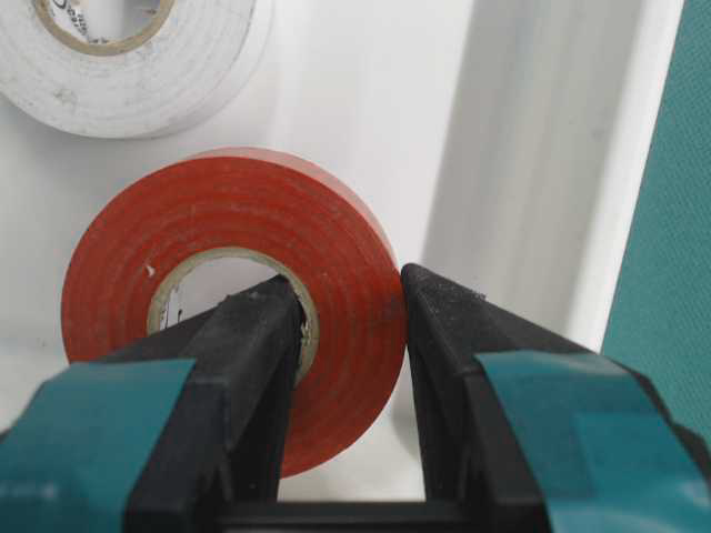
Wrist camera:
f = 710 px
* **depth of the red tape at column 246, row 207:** 13 cm.
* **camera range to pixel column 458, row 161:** 19 cm.
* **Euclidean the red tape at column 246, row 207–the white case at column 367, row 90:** 8 cm.
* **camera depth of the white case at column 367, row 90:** 19 cm.
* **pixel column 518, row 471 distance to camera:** 7 cm.
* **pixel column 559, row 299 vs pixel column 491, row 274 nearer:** Pixel column 559, row 299.
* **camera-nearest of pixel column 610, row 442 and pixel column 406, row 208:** Pixel column 610, row 442.
